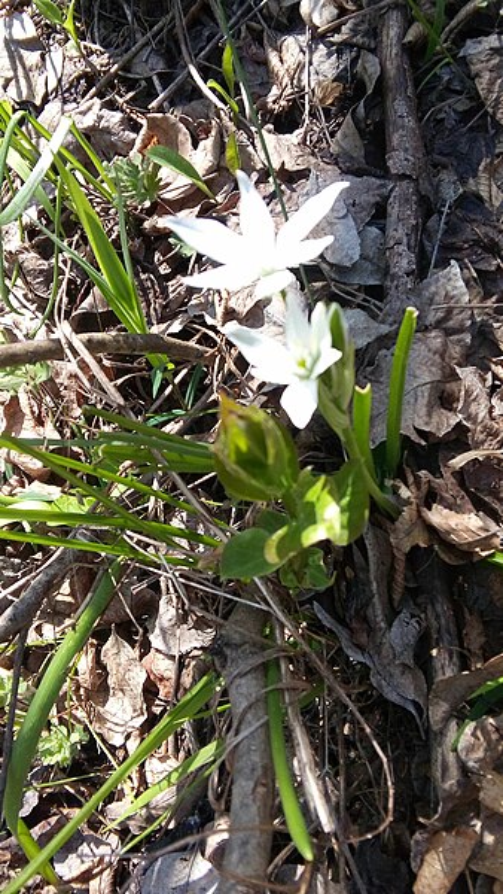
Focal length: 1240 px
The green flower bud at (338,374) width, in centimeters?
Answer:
0.6 cm
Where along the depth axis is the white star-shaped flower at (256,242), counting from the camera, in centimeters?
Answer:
25.8 cm
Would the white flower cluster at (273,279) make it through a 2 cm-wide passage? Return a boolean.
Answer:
false
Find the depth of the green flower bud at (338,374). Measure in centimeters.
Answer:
24.2 cm
